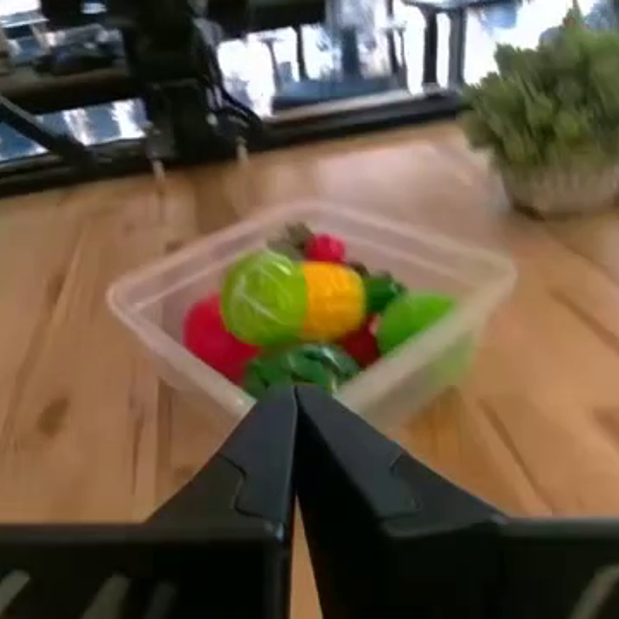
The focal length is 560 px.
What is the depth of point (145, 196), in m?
0.697
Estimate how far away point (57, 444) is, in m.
0.336
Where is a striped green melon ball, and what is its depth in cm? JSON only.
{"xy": [263, 294], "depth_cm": 28.4}
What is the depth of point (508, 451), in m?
0.284
